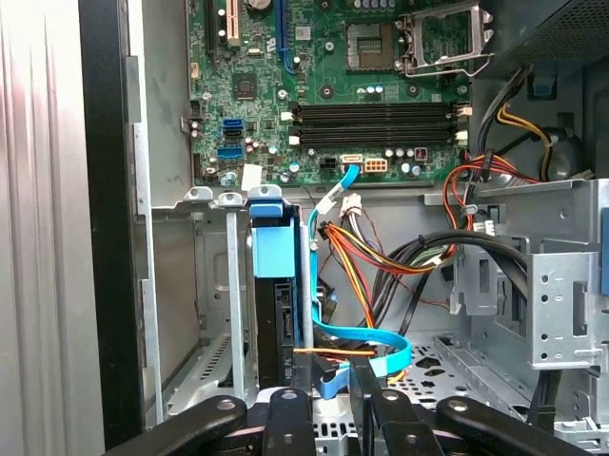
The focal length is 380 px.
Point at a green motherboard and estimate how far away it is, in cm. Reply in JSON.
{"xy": [301, 92], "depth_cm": 32.9}
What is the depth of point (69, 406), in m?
0.361
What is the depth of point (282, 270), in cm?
19.6
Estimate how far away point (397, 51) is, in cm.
32.8
